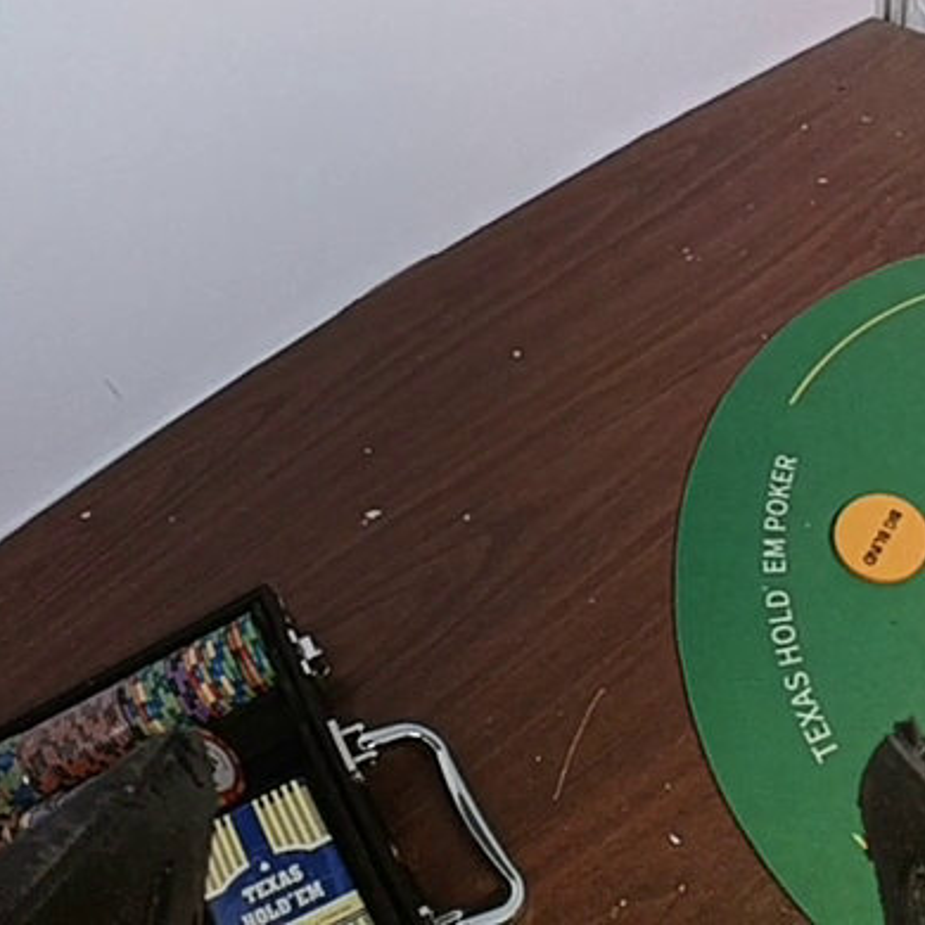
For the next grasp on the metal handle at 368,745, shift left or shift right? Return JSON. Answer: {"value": "left"}
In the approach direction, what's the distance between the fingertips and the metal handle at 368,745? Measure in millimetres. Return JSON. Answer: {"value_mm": 155}
